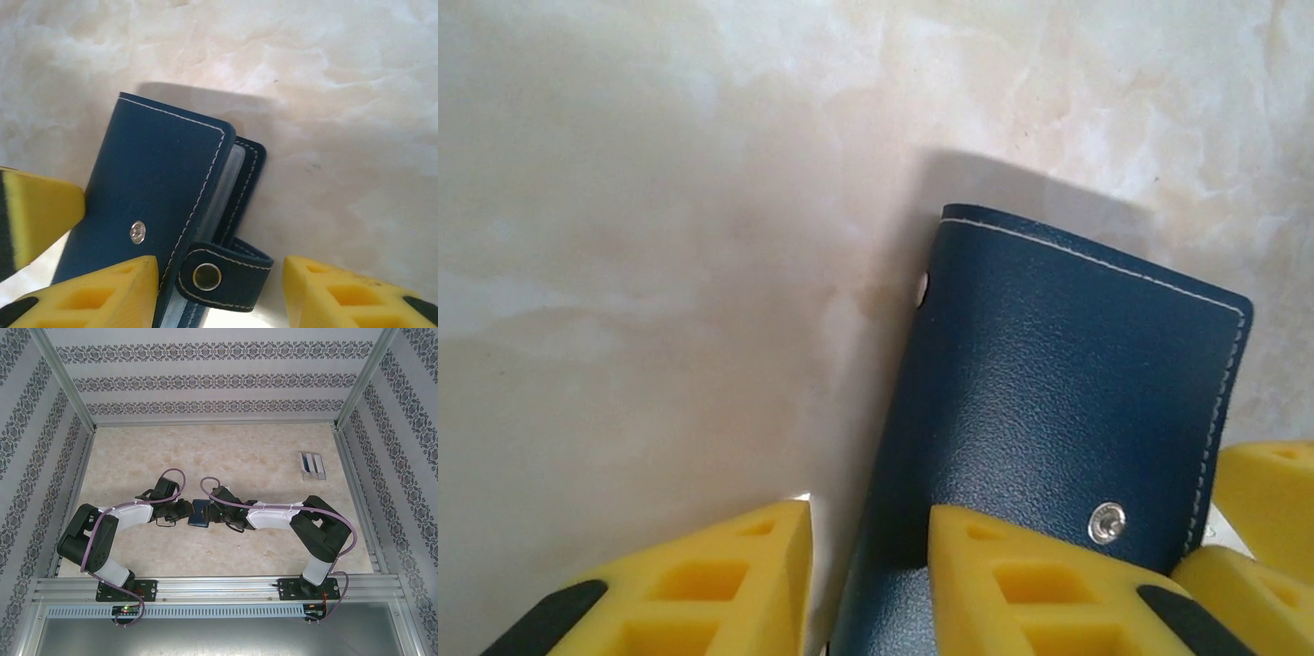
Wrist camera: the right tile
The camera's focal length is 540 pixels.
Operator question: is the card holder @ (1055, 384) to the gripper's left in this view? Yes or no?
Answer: No
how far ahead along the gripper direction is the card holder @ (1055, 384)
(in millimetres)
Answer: 15 mm
